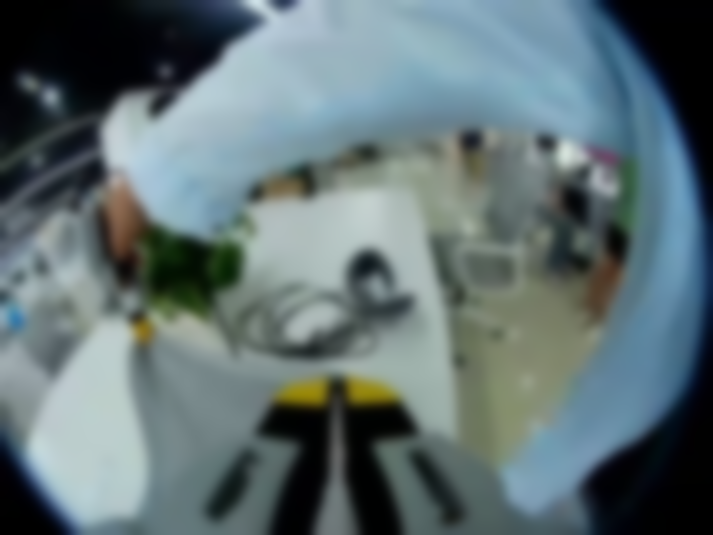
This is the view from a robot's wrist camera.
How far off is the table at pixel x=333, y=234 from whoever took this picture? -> roughly 871 mm
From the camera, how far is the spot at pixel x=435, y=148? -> roughly 5877 mm
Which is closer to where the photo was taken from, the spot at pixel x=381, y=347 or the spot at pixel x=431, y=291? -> the spot at pixel x=381, y=347
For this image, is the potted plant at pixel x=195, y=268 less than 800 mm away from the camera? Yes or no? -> yes
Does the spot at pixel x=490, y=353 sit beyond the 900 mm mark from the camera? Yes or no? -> yes
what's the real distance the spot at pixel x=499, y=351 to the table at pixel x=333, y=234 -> roughly 1168 mm
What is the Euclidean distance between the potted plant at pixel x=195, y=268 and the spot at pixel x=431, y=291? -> roughly 519 mm
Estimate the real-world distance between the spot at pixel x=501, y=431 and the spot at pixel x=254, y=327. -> roughly 1174 mm
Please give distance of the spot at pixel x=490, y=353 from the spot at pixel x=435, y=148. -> roughly 6453 mm
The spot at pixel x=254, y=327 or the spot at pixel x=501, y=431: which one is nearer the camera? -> the spot at pixel x=254, y=327
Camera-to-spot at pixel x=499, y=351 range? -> roughly 1136 mm
